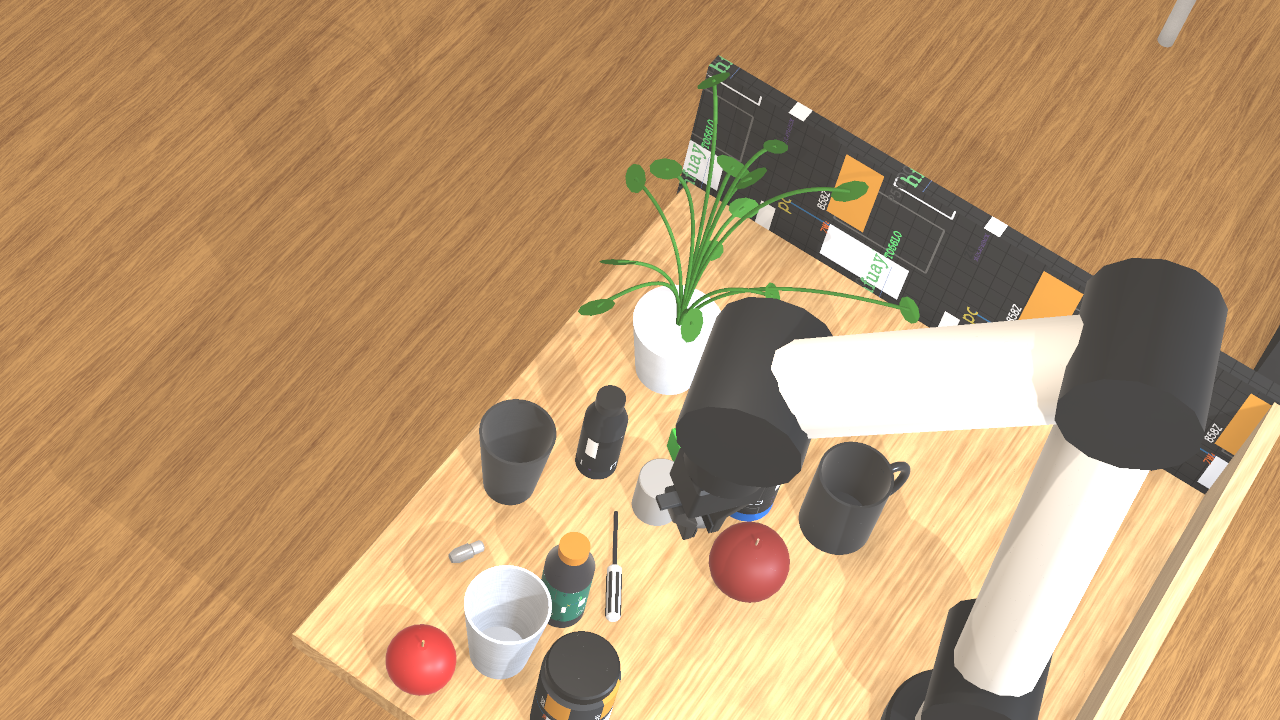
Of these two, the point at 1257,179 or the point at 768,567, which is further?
the point at 1257,179

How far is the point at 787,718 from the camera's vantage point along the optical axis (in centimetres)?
199.6

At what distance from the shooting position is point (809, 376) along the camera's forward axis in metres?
1.553

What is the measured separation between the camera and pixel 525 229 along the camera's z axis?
3.044 meters

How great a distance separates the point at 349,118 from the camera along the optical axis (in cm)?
311.4

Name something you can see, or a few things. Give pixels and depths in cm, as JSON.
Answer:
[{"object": "jar", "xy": [577, 679], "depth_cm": 184.5}, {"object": "bottle", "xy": [602, 434], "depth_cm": 204.2}]

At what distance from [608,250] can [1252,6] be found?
4.270ft

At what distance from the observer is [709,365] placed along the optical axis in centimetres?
159.5

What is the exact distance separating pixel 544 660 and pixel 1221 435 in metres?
0.775

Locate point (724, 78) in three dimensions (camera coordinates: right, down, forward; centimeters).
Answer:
(8.1, -27.1, 194.9)

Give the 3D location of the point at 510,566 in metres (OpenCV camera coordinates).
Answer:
(-0.123, 0.197, 1.928)

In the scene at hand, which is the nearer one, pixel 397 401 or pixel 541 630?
pixel 541 630

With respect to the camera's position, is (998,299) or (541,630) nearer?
(541,630)

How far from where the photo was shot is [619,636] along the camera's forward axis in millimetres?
2020

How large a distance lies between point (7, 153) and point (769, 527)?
59.15 inches

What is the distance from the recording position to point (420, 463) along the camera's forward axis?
2.797 metres

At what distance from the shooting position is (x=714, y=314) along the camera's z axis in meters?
2.144

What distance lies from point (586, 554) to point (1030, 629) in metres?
0.438
